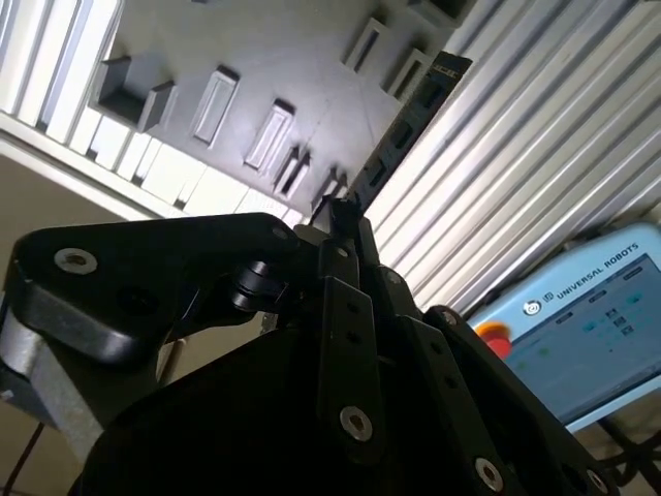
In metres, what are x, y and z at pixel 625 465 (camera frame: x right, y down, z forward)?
(1.310, 0.966, 1.792)

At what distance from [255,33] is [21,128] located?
0.205 meters

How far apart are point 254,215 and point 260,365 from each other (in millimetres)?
47

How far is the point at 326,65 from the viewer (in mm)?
301

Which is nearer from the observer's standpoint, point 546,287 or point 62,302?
point 62,302

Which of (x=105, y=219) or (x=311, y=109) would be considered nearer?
(x=311, y=109)

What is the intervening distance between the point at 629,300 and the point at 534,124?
0.665ft

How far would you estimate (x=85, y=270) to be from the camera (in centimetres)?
7.0

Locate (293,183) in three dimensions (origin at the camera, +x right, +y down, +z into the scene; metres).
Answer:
(-0.029, -0.051, 0.330)

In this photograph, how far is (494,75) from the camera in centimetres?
31.4

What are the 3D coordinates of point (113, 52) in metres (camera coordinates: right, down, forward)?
(-0.157, -0.141, 0.293)

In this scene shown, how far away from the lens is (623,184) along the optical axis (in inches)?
14.26

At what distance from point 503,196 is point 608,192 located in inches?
3.79

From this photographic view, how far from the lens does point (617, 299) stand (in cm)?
39.0

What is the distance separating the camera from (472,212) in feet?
1.220

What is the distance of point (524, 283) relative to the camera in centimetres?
38.1

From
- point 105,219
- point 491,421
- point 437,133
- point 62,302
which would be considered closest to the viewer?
point 62,302

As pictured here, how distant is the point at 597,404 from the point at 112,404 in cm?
54.2

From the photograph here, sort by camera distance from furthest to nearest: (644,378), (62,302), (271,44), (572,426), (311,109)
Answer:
(572,426) > (644,378) > (311,109) > (271,44) > (62,302)

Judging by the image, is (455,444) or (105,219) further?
(105,219)

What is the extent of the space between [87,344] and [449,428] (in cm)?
6.1

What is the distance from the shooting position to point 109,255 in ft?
0.249

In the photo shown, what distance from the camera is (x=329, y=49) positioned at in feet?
0.969
